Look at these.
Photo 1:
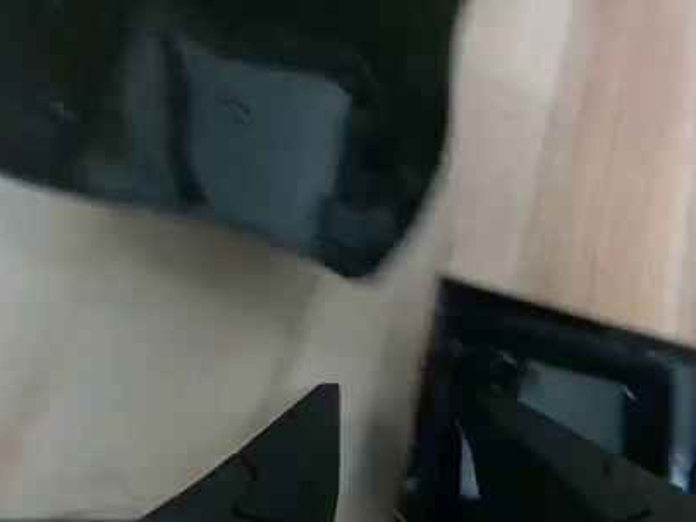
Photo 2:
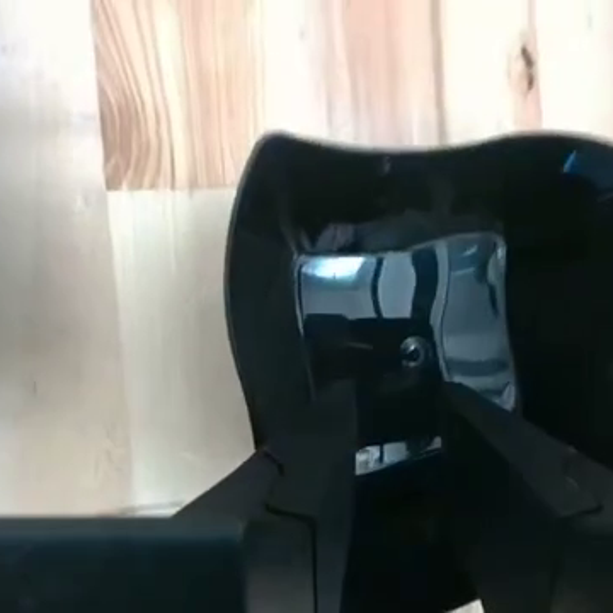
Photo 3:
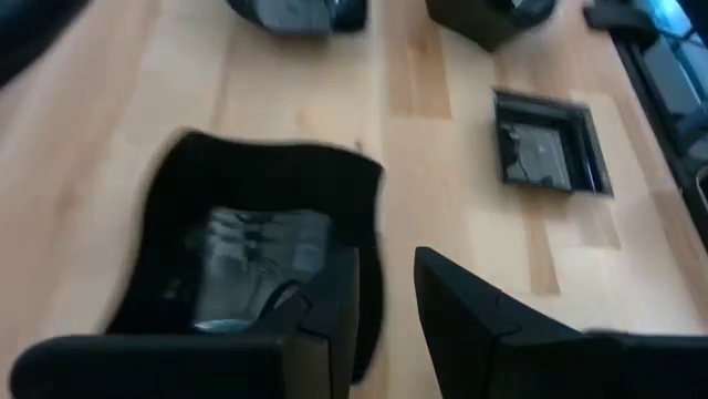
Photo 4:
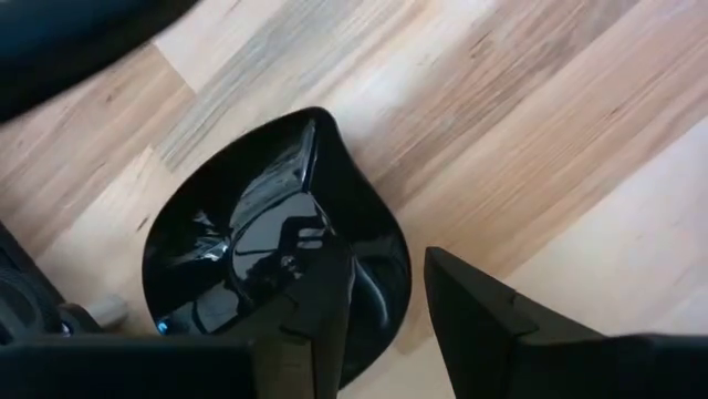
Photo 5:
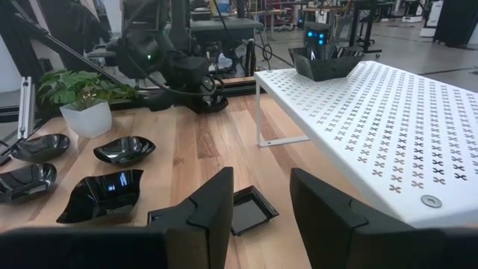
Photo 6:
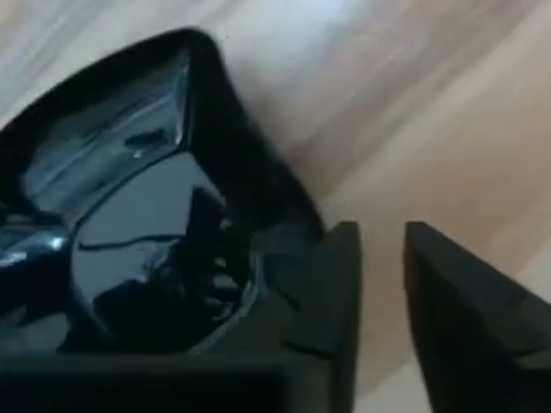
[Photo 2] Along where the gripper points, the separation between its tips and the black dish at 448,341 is 2.0 centimetres.
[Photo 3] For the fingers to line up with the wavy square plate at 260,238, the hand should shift 5.3 centimetres to the left.
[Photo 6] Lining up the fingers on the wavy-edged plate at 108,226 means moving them 5.3 centimetres to the left and 0.8 centimetres up.
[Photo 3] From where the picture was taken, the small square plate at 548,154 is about 20.4 centimetres away.
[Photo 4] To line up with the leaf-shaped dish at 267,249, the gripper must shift left.
